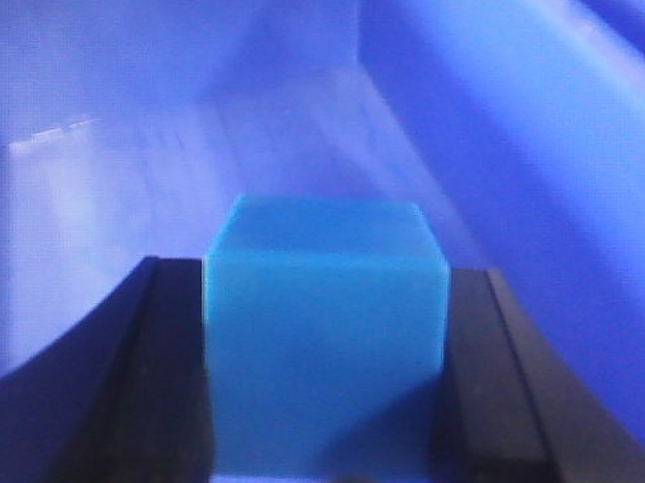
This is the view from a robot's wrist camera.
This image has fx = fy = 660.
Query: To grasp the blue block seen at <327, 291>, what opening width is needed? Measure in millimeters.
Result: ~32mm
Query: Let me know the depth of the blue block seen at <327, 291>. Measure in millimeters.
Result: ~90mm
